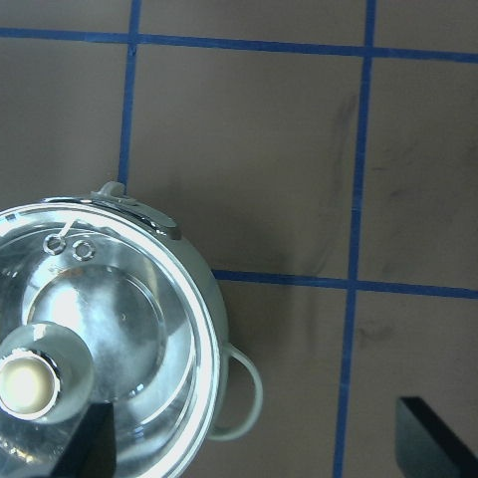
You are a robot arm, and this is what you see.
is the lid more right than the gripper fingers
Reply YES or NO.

NO

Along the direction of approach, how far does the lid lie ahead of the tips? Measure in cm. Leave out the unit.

22.8

